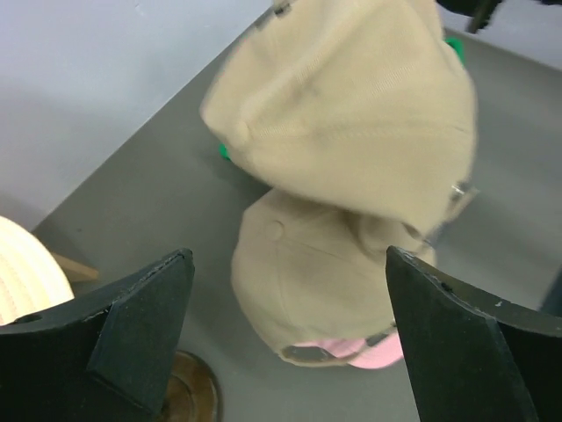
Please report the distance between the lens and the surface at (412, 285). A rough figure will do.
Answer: 12 centimetres.
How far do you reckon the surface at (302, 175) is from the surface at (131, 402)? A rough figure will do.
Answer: 12 centimetres.
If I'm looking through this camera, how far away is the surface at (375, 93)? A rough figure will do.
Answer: 17 centimetres.
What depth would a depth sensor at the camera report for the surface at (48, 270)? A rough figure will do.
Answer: 18 centimetres.
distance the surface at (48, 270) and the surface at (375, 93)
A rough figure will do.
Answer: 19 centimetres.
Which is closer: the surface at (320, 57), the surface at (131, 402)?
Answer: The surface at (131, 402).
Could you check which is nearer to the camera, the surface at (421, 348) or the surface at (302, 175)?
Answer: The surface at (421, 348).
